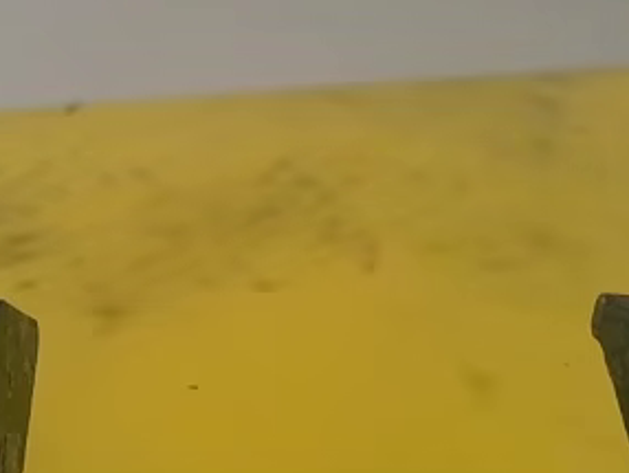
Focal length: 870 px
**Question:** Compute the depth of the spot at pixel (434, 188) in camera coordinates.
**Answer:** 26.3 centimetres

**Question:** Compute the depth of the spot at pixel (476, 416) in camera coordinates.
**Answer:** 18.6 centimetres

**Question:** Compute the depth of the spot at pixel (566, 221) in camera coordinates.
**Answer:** 24.9 centimetres

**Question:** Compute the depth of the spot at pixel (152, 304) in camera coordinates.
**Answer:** 21.8 centimetres

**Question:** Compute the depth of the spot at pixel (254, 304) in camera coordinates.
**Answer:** 21.8 centimetres

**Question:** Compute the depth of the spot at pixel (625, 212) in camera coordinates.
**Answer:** 25.2 centimetres

